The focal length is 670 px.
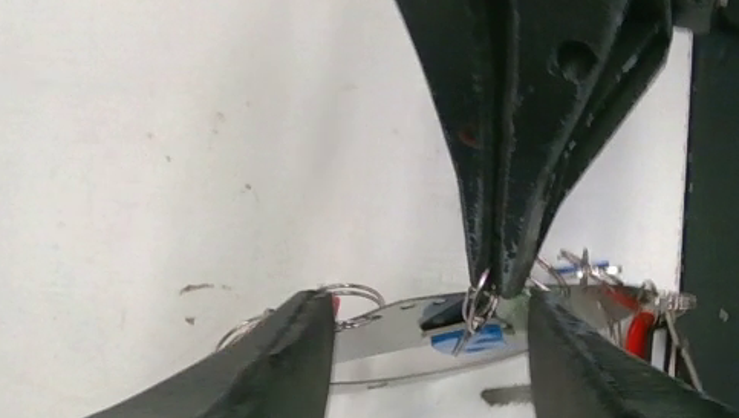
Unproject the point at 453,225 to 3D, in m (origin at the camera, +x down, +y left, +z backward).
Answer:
(0.008, -0.041, -0.319)

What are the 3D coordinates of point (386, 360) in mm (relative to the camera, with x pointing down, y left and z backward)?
(72, -8, -314)

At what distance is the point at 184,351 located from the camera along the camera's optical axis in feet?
1.111

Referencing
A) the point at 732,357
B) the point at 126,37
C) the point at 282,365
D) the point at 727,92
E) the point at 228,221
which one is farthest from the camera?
the point at 126,37

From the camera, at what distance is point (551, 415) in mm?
114

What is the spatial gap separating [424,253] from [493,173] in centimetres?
17.9

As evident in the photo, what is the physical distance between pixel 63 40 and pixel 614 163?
302 millimetres

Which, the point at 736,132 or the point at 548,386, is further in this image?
the point at 736,132

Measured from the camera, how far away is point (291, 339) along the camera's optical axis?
11.1 centimetres

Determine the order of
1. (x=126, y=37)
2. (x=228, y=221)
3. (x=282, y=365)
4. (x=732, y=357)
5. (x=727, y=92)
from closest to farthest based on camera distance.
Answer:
(x=282, y=365) → (x=732, y=357) → (x=727, y=92) → (x=228, y=221) → (x=126, y=37)

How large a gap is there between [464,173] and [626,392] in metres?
0.074

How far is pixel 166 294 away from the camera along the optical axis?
346 millimetres

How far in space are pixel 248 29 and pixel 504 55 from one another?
26.5cm

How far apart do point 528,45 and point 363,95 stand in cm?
23.3

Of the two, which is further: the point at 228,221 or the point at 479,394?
the point at 228,221

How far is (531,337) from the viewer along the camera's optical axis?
13.8 centimetres

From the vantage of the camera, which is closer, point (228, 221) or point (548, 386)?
point (548, 386)

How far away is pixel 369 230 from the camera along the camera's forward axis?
328mm

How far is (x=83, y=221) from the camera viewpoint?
1.191ft

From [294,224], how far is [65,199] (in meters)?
0.127

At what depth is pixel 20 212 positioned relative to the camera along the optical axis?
1.219 ft

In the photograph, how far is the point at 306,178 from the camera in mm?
340

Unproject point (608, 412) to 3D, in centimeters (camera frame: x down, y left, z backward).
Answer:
(2.5, -2.9, -7.7)
